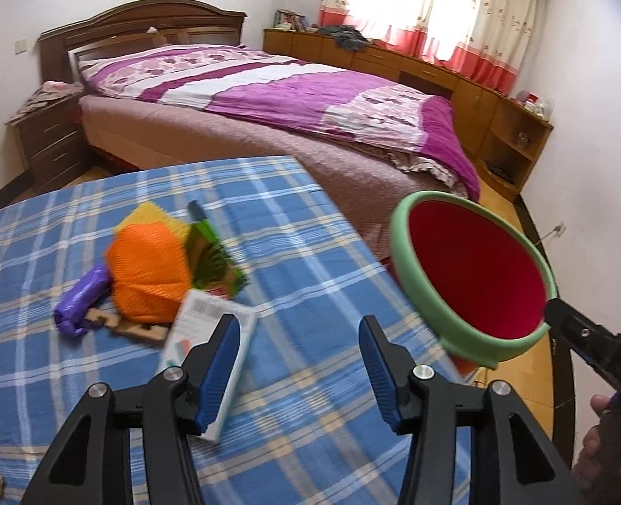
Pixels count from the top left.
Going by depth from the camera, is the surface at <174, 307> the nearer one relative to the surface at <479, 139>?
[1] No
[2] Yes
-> 2
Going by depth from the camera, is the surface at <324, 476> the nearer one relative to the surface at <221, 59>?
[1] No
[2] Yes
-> 2
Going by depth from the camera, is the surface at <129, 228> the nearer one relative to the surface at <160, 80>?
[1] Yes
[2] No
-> 1
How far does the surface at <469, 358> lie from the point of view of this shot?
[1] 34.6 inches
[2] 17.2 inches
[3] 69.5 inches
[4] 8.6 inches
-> 4
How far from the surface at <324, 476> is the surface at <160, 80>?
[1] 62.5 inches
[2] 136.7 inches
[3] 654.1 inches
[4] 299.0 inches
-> 1
